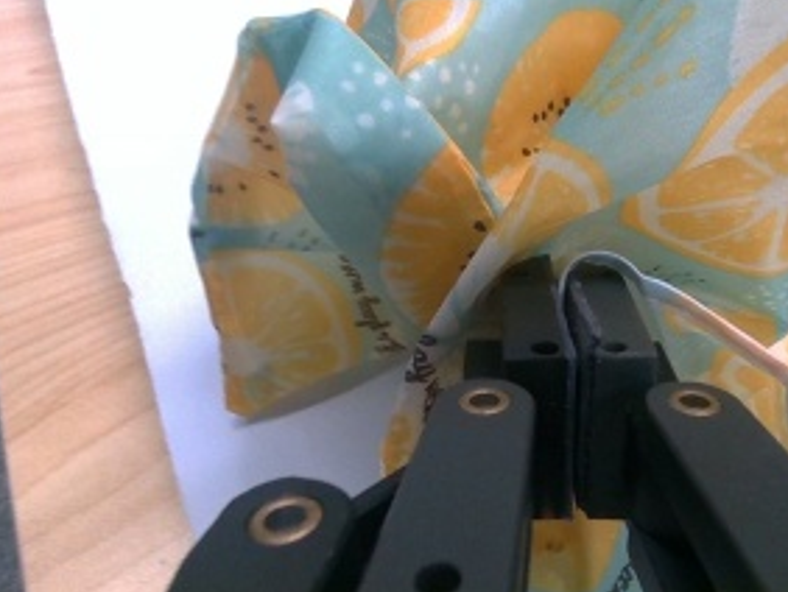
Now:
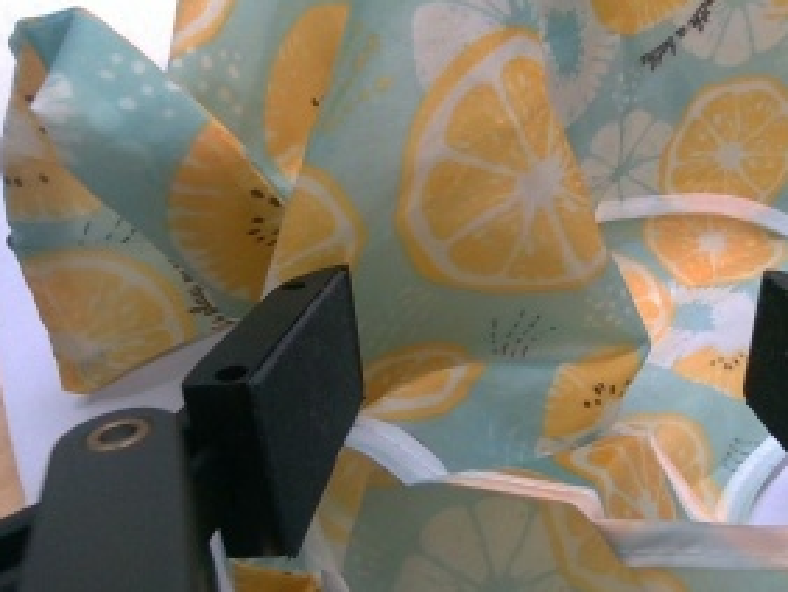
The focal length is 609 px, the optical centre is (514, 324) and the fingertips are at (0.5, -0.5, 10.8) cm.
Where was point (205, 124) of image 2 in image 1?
[442, 147]
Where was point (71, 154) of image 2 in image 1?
[301, 175]
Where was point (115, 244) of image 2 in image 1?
[297, 251]
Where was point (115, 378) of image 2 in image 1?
[276, 397]
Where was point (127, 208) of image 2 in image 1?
[344, 233]
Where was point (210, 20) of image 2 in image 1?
[453, 30]
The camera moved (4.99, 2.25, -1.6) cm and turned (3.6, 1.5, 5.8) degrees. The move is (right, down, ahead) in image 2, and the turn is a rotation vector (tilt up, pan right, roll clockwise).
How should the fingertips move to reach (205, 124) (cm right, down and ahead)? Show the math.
Match in image 1: (442, 147)
Lens distortion: small
Without the rotation = (442, 147) rotated by (-3.6, -1.5, -5.8) degrees = (412, 196)
Shift in x = 412 − 205 = 207 px
Pixels from centre = 412 − 514 = -102 px
Depth = (focal length × move right − pixels from centre × move ahead) ÷ shift = (609 × 4.99 − (-102) × (-1.6)) ÷ 207 = (3038.91 − 163.2) ÷ 207 = 2875.71 ÷ 207 = 13.9 cm
Right of the camera = (x − centre x) × depth ÷ focal length = (205 − 514) × 13.9 ÷ 609 = -7.1 cm
Down from the camera = (y − centre y) × depth ÷ focal length = (124 − 324) × 13.9 ÷ 609 = -4.6 cm
Offset = (right, down, depth) − fingertips = (-7.1, -4.6, 13.9) − (0.5, -0.5, 10.8) = (-7.6, -4.1, 3.1) cm
If I closed now, would that point be between the fingertips? no
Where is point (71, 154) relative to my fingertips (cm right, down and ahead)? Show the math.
Match in image 1: (301, 175)
Lens distortion: small
Without the rotation = (301, 175) rotated by (-3.6, -1.5, -5.8) degrees = (274, 237)
Shift in x = 274 − 71 = 203 px
Pixels from centre = 274 − 514 = -240 px
Depth = (focal length × move right − pixels from centre × move ahead) ÷ shift = (609 × 4.99 − (-240) × (-1.6)) ÷ 203 = (3038.91 − 384) ÷ 203 = 2654.91 ÷ 203 = 13.1 cm
Right of the camera ≈ -9.7 cm
Down from the camera ≈ -3.7 cm
Offset = (right, down, depth) − fingertips = (-9.7, -3.7, 13.1) − (0.5, -0.5, 10.8) = (-10.2, -3.2, 2.3) cm
If I closed now, would that point be between the fingertips? no
